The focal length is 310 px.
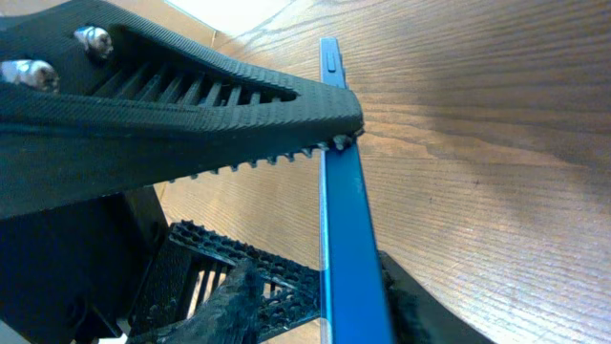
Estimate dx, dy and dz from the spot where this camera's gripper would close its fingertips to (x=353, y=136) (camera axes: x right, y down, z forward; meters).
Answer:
(0.011, -0.042, -0.031)

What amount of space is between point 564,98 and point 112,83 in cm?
25.5

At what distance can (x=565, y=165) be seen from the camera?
7.56 inches

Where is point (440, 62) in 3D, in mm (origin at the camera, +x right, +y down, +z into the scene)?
(127, -99, 284)

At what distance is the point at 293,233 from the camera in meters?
0.38

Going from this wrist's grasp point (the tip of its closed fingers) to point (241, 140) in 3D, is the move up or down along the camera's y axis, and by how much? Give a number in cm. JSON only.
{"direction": "up", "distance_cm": 4.0}

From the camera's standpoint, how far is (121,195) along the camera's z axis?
106 millimetres

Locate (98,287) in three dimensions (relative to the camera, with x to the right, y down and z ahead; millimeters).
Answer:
(-67, 38, 100)

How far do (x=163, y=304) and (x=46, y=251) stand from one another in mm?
51

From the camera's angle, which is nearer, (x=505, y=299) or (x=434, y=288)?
(x=505, y=299)

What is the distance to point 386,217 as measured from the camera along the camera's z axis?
282 mm

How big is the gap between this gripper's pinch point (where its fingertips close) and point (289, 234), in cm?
29.1

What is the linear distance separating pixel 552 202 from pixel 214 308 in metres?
0.22

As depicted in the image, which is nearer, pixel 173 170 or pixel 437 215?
pixel 173 170

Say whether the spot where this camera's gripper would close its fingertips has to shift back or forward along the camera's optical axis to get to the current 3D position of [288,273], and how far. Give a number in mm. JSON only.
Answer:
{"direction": "forward", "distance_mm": 31}

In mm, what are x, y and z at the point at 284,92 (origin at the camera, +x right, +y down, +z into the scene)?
(-4, -18, 71)

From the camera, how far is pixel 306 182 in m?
0.39

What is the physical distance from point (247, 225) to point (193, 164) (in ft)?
1.38

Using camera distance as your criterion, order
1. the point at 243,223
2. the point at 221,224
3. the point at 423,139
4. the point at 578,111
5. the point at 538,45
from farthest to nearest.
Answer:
1. the point at 221,224
2. the point at 243,223
3. the point at 423,139
4. the point at 538,45
5. the point at 578,111

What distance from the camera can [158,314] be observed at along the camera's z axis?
114 millimetres

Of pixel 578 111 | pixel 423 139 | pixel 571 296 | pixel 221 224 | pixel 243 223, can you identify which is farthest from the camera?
pixel 221 224

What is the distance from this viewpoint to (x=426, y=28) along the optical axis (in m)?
0.31

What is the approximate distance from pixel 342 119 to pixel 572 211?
19.9 cm

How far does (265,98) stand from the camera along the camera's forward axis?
73 millimetres

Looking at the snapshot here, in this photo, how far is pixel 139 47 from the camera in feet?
0.25

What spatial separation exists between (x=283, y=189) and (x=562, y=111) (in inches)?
11.84

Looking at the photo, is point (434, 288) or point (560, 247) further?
point (434, 288)
